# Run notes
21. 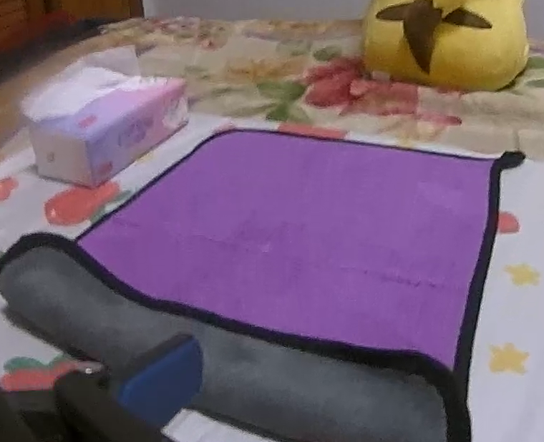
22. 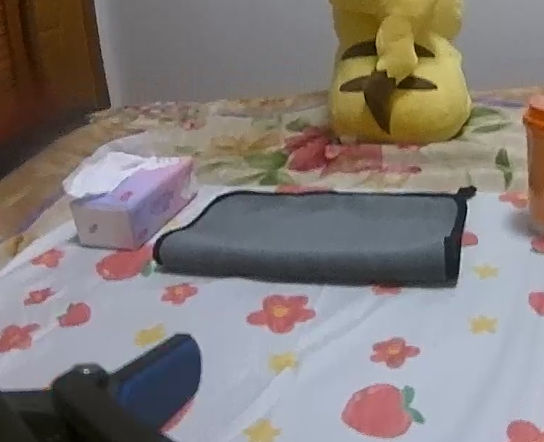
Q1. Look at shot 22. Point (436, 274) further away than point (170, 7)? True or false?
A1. False

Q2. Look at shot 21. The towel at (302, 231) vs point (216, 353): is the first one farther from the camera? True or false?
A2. True

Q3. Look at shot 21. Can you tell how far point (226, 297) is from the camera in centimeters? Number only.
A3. 33.4

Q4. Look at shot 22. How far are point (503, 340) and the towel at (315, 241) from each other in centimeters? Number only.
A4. 21.1

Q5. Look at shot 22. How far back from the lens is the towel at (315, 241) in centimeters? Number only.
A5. 51.7

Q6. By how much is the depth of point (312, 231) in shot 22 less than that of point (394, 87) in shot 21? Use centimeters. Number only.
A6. 12.8

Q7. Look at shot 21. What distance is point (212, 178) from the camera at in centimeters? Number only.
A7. 47.2

